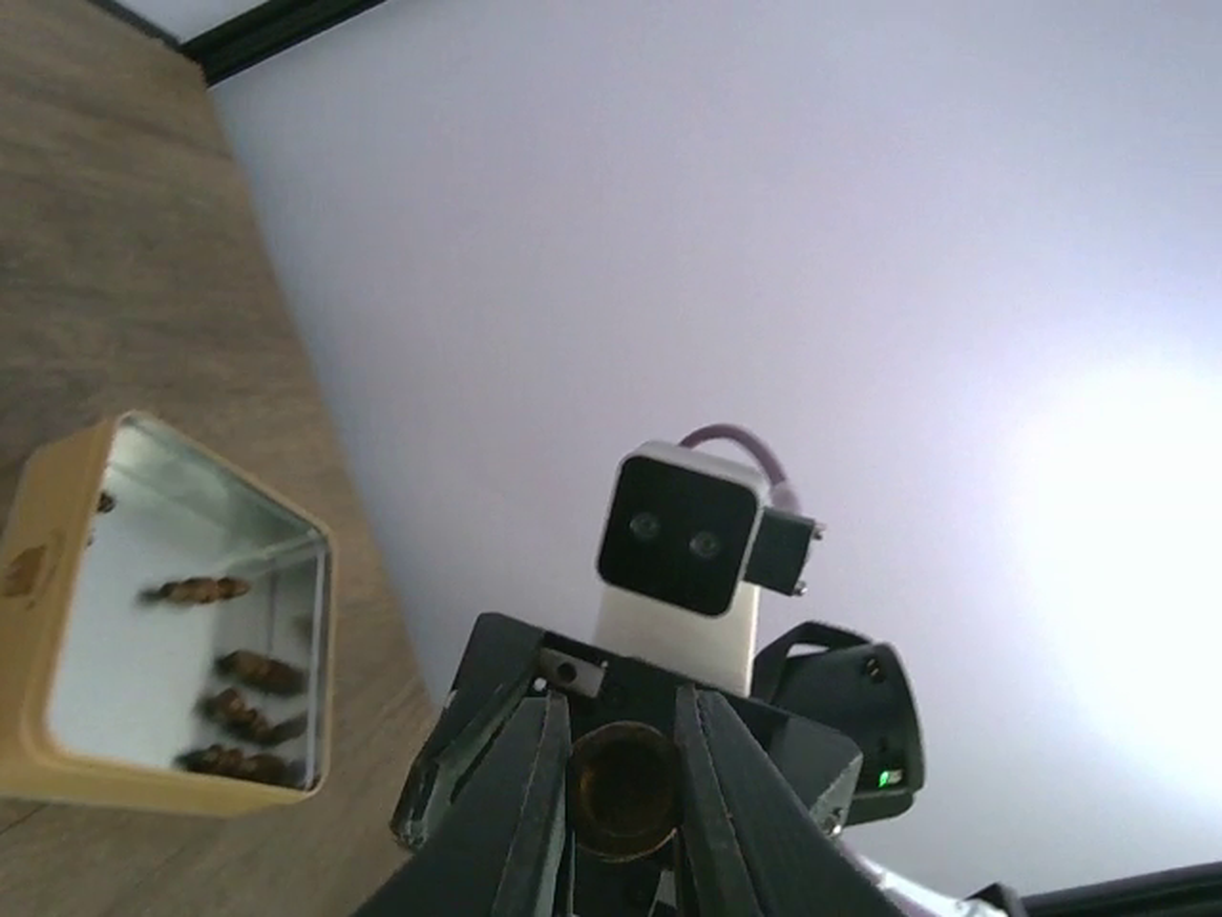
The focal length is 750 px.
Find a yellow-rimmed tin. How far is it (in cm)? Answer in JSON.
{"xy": [134, 784], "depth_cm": 34.9}
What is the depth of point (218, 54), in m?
0.702
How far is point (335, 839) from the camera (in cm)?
51.8
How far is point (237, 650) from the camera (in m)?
0.476
